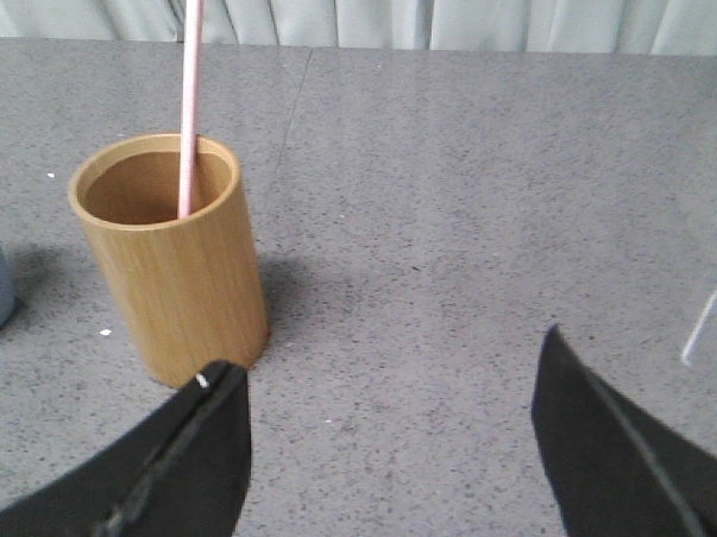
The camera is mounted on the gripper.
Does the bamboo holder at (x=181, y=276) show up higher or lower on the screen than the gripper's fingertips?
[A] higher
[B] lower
A
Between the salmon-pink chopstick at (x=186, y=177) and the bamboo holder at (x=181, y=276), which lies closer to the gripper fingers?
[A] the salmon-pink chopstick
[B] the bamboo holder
B
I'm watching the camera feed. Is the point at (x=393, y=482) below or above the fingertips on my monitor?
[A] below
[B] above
A
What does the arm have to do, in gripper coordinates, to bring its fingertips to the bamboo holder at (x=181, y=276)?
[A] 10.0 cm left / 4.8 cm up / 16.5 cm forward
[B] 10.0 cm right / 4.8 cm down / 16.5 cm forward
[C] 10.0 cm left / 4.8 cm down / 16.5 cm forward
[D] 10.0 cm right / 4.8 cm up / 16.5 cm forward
C
